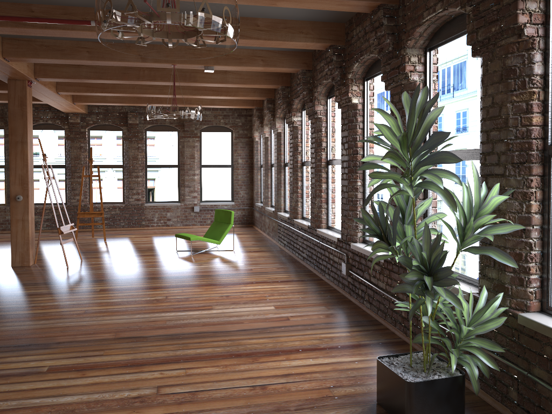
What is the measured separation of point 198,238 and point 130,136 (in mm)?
5147

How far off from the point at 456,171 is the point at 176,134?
407 inches

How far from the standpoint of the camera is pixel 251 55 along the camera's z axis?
23.3 ft

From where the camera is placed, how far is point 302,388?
11.4 feet

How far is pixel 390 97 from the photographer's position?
17.0ft

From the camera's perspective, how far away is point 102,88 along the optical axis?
9.48 meters

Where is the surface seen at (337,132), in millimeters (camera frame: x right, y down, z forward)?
(888, -763, 6929)

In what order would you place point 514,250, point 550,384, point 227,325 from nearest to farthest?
point 550,384 < point 514,250 < point 227,325

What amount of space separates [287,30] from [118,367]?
13.3ft

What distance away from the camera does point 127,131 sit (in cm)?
1278

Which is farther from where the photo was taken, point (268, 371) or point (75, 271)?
point (75, 271)

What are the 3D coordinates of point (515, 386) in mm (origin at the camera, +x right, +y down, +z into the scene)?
(1508, 1273, 3013)

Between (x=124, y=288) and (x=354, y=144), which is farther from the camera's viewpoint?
(x=124, y=288)

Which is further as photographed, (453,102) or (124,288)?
(124,288)

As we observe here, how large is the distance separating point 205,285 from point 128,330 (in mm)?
1905

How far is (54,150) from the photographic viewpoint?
12.6 metres

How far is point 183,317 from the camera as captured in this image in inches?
203

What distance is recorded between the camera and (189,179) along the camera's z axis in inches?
520

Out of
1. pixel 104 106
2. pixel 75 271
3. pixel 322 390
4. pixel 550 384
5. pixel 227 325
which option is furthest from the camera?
pixel 104 106

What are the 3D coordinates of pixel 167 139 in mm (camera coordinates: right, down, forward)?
(-2993, -1247, 13225)

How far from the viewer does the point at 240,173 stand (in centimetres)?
1348

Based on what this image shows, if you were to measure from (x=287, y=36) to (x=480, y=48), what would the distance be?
2839mm

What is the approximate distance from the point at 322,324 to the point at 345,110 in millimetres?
2649
